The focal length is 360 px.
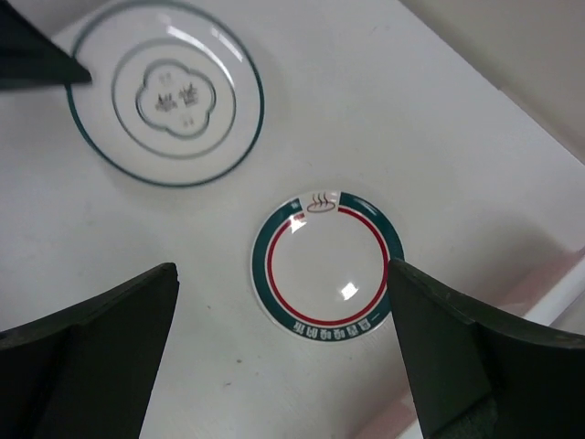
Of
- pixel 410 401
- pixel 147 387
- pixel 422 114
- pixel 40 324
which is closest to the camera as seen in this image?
pixel 40 324

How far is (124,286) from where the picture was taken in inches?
4.50

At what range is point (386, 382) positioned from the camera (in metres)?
0.400

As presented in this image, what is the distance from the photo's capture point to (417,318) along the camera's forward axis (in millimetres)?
111

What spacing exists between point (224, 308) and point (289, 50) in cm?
36.3

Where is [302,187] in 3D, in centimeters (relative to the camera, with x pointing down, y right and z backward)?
(-4.3, 1.0, -45.9)

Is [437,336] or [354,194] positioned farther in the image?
[354,194]

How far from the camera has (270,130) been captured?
47.9 cm

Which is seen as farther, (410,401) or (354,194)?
(354,194)

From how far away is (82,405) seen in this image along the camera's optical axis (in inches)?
3.28

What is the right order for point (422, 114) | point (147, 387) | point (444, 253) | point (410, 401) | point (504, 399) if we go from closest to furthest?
point (504, 399) → point (147, 387) → point (410, 401) → point (444, 253) → point (422, 114)

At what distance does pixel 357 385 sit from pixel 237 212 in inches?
9.64

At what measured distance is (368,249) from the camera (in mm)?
431

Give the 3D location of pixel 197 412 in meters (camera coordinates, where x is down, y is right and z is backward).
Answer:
(0.209, -0.106, -0.395)

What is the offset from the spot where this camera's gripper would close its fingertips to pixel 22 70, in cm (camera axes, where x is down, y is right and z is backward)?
(-13.6, -20.6, -12.8)

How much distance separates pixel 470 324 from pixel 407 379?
36.5cm

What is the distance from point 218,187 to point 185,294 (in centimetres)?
13.7

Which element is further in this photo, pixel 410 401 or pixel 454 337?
pixel 410 401

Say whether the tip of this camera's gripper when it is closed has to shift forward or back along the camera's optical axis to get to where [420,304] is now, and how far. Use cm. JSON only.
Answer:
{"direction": "back", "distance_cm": 4.1}

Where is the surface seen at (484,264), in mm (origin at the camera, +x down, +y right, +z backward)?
(51, 229, -432)

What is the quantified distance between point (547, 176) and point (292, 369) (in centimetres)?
40.3

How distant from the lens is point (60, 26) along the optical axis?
528 mm

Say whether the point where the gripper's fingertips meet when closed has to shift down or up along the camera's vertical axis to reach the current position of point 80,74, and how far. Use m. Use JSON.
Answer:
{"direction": "up", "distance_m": 0.149}

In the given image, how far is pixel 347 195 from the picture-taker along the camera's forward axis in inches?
17.45

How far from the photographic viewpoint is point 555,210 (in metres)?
0.449

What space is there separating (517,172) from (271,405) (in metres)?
0.417

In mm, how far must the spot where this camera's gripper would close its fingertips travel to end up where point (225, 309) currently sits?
295
